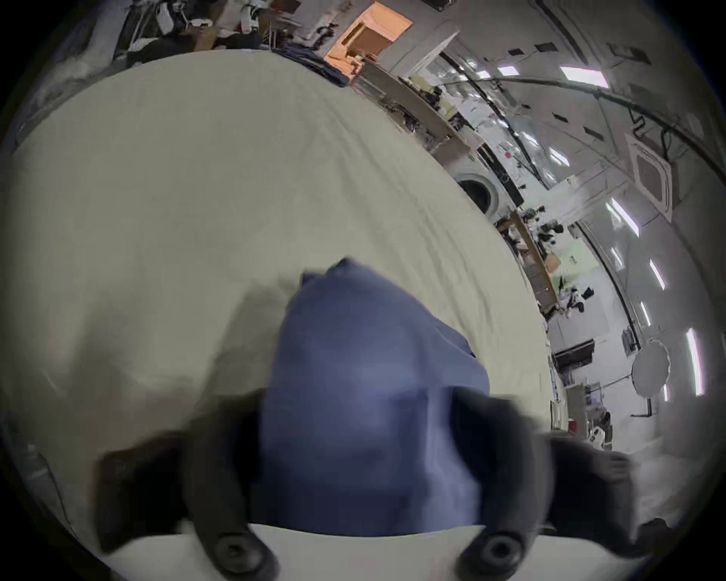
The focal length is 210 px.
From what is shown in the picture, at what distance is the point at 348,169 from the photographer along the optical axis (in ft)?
0.82

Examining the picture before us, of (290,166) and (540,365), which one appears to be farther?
(540,365)

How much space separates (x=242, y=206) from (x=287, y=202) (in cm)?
4.1

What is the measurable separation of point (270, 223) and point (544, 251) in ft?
9.55

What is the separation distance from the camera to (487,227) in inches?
32.44

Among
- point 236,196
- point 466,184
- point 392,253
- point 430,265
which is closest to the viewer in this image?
point 236,196

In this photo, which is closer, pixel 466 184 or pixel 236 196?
pixel 236 196

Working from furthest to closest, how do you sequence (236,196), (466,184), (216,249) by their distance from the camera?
(466,184), (236,196), (216,249)

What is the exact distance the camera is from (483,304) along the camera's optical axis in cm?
36.7

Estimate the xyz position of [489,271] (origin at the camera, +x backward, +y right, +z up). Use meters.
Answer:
(-0.499, 0.329, 0.051)

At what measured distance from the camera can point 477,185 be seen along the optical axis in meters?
1.25

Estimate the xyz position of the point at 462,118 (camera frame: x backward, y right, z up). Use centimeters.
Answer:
(-507.4, 323.8, 568.0)

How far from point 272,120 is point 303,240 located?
7.49 inches

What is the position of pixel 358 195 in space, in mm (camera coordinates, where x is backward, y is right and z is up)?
(-237, -6, 113)

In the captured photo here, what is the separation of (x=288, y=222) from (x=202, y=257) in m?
0.07

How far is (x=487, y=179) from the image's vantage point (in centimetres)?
117.3

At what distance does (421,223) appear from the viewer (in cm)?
31.9

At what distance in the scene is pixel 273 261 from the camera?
13.7 centimetres

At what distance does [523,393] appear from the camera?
378 millimetres

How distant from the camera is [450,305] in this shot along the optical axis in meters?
0.27

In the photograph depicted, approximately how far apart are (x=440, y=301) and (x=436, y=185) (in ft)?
1.36

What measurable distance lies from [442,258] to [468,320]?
0.337 ft

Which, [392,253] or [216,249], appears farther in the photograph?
[392,253]
